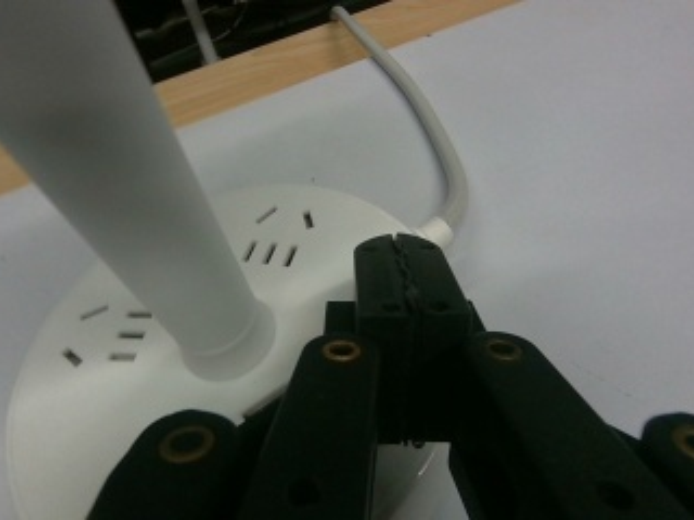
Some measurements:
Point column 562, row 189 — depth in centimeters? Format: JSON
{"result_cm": 17.5}
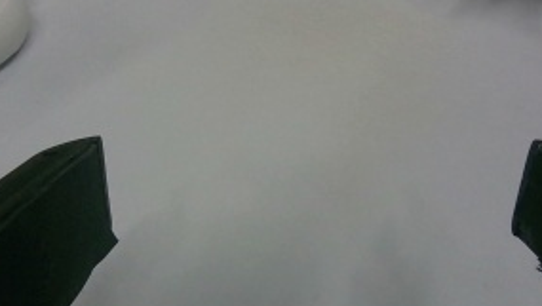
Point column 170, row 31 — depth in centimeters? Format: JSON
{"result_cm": 27.0}
